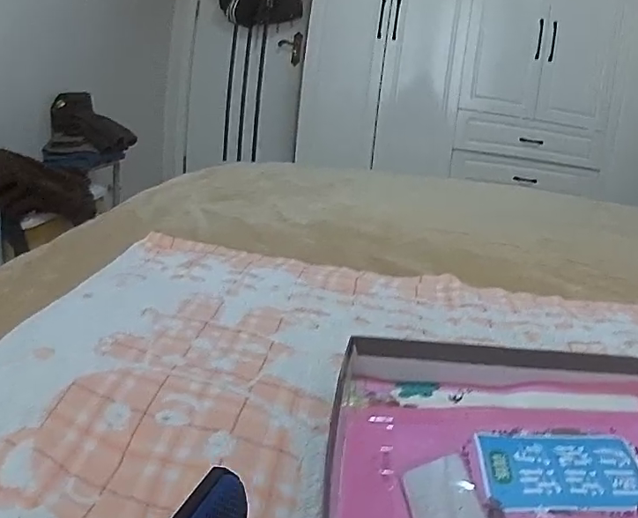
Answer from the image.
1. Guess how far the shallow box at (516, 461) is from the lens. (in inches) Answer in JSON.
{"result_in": 12.9}
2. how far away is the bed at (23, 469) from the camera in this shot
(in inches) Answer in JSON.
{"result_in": 11.9}
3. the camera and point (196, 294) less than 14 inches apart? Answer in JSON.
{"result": false}
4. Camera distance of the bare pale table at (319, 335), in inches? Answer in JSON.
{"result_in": null}
